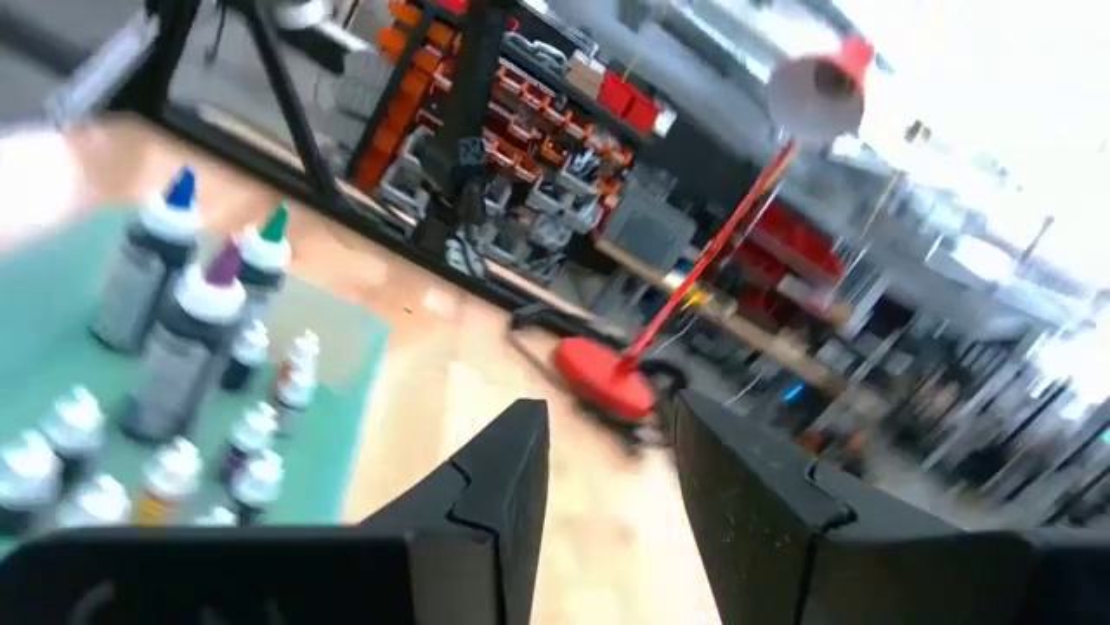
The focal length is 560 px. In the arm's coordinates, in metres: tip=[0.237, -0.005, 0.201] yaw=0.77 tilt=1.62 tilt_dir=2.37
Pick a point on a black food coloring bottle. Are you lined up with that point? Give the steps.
Black food coloring bottle: at (160, 243)
Going straight down, the gripper lands: below the picture
Gap right in the picture: about -0.204 m
Gap up in the picture: about 0.216 m
Picture right, in the arm's axes = (cos(yaw), sin(yaw)) = (cos(0.77), sin(0.77)) = (0.718, 0.696)
Picture up, in the arm's axes = (-sin(yaw), cos(yaw)) = (-0.696, 0.718)
Move = gap right * picture right + gap up * picture up = -0.204 * (0.718, 0.696) + 0.216 * (-0.696, 0.718) = (-0.297, 0.013) m
Target = tip + move = (0.237, -0.005) + (-0.297, 0.013) = (-0.060, 0.008) m
Length of the move = sqrt((-0.297)^2 + 0.013^2) = 0.297 m
Lined up (within 0.02 m)? 0.297 >= 0.02, so no
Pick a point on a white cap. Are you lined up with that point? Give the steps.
White cap: at (170, 474)
Going straight down, the gripper lands: below the picture
Gap right in the picture: about -0.113 m
Gap up in the picture: about 0.114 m
Picture right, in the arm's axes = (cos(yaw), sin(yaw)) = (cos(0.77), sin(0.77)) = (0.718, 0.696)
Picture up, in the arm's axes = (-sin(yaw), cos(yaw)) = (-0.696, 0.718)
Move = gap right * picture right + gap up * picture up = -0.113 * (0.718, 0.696) + 0.114 * (-0.696, 0.718) = (-0.160, 0.003) m
Target = tip + move = (0.237, -0.005) + (-0.160, 0.003) = (0.077, -0.002) m
Length of the move = sqrt((-0.160)^2 + 0.003^2) = 0.160 m
Lined up (within 0.02 m)? 0.160 >= 0.02, so no
